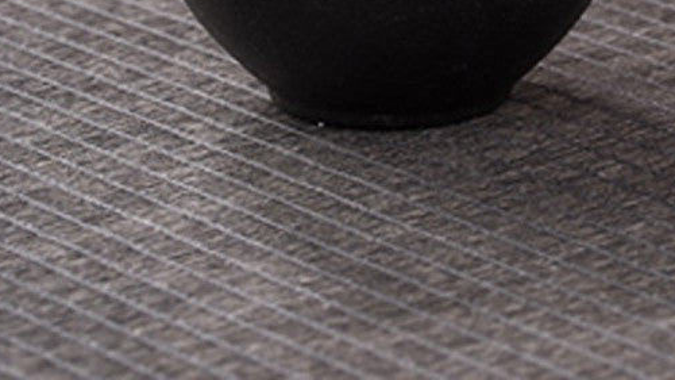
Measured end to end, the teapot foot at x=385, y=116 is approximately 4.5 centimetres.
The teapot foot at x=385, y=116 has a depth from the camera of 76.4 centimetres.
